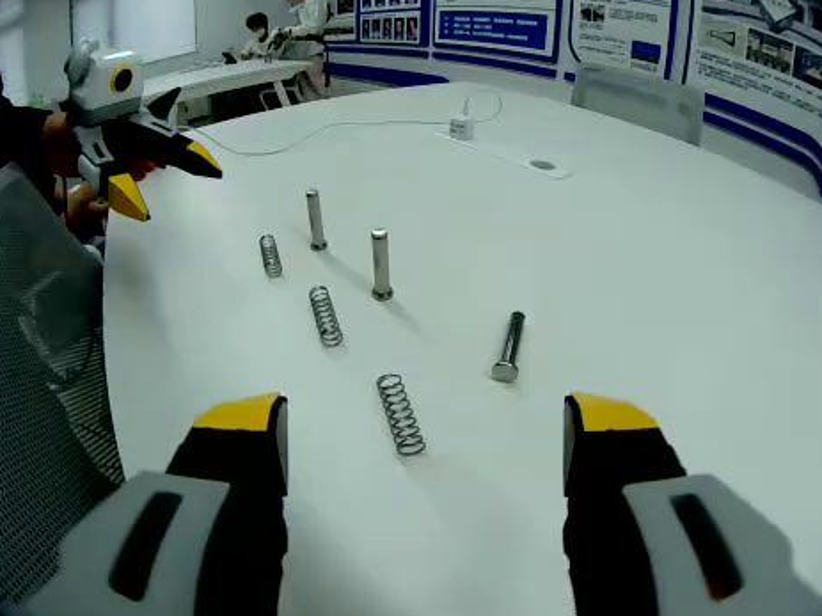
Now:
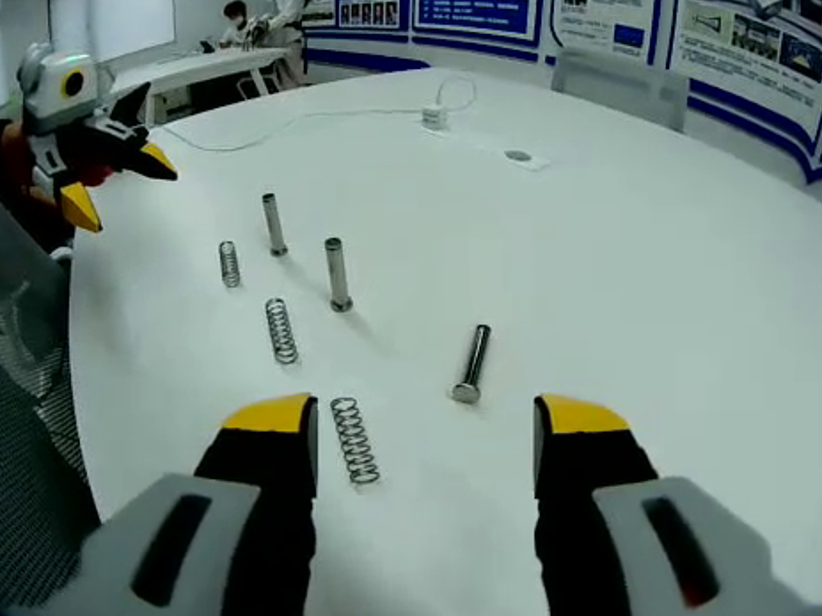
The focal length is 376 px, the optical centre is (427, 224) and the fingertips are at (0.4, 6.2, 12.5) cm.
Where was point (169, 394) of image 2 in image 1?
[208, 376]
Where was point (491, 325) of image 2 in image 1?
[525, 313]
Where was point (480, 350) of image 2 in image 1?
[515, 334]
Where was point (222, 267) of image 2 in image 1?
[264, 258]
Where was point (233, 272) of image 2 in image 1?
[275, 263]
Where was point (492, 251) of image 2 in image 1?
[521, 249]
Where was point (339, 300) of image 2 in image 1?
[381, 290]
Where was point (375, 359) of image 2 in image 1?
[416, 343]
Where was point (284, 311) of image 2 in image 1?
[329, 298]
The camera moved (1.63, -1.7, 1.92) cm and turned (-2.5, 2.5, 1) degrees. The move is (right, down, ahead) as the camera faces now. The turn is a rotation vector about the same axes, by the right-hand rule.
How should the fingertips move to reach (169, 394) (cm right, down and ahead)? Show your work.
In image 1: (208, 376)
Lens distortion: too large to triangulate
Depth by eye ≈ 18.4 cm
Right of the camera ≈ -16.9 cm
Down from the camera ≈ 11.2 cm
From the fingertips = (right, down, depth) - fingertips = (-16.9, 11.2, 18.4) - (0.4, 6.2, 12.5) = (-17.3, 5.0, 5.9) cm
Between the fingers? no
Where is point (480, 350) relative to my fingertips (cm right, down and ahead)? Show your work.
In image 1: (515, 334)
Lens distortion: small
Corrected for the turn = (515, 334) rotated by (2.5, -2.5, -1) degrees = (499, 314)
Parallax in y = 314 - 350 = -36 px
Pixels from centre = 314 - 224 = 90 px
Depth = (focal length * move down - pixels from centre * move ahead) / parallax = (376 * (-1.7) - 90 * 1.92) / (-36) = (-639.2 - 172.8) / (-36) = -812 / (-36) = 22.6 cm
Right of the camera ≈ 3.3 cm
Down from the camera ≈ 8.0 cm
From the fingertips = (right, down, depth) - fingertips = (3.3, 8.0, 22.6) - (0.4, 6.2, 12.5) = (2.9, 1.8, 10.1) cm
Between the fingers? no
